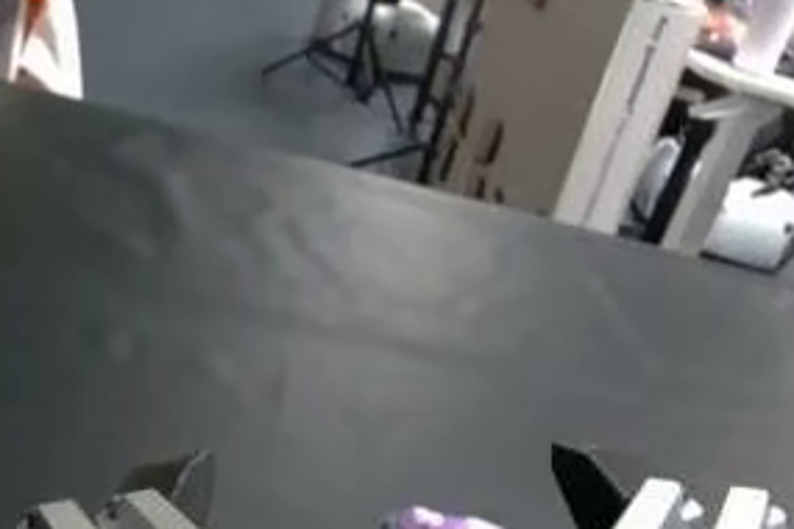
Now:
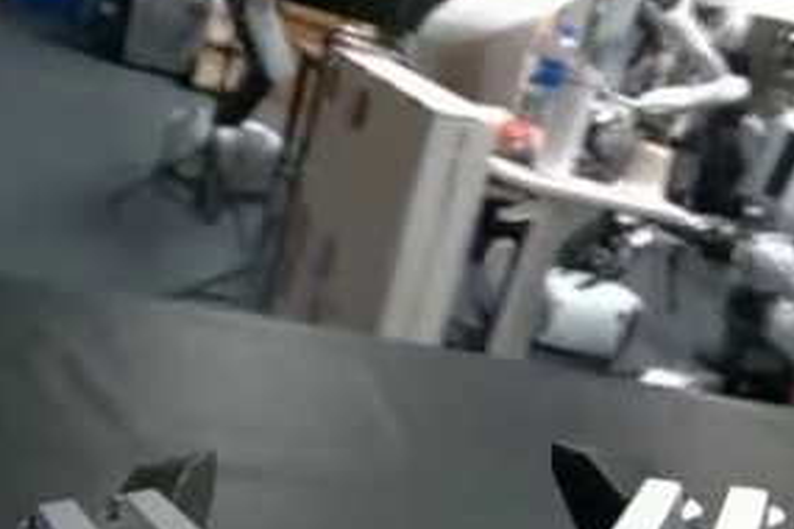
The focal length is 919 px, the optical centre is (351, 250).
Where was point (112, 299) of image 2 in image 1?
[328, 170]
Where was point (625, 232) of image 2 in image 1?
out of view
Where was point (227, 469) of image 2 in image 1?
[462, 355]
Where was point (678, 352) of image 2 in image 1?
out of view
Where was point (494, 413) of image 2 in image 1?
[725, 321]
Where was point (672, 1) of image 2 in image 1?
out of view
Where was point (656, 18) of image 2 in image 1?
out of view
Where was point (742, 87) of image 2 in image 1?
out of view
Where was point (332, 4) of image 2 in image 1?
out of view
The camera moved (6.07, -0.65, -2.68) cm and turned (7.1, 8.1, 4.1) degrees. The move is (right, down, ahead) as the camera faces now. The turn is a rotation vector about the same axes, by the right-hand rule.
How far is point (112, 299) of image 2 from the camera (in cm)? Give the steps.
Same point in image 1: (328, 170)
Lens distortion: small
With the camera's turn undone = (328, 170) rotated by (-7.1, -8.1, -4.1) degrees = (195, 290)
Disparity in x = 195 - 112 = 83 px
Pixels from centre = 195 - 351 = -156 px
Depth = (focal length * move right - pixels from centre * move ahead) / disparity = (919 * 6.07 - (-156) * (-2.68)) / 83 = (5578.33 - 418.08) / 83 = 5160.25 / 83 = 62.2 cm
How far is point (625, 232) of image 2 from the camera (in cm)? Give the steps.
Same point in image 1: out of view, so can't triangulate
Estimated depth: about 243.3 cm
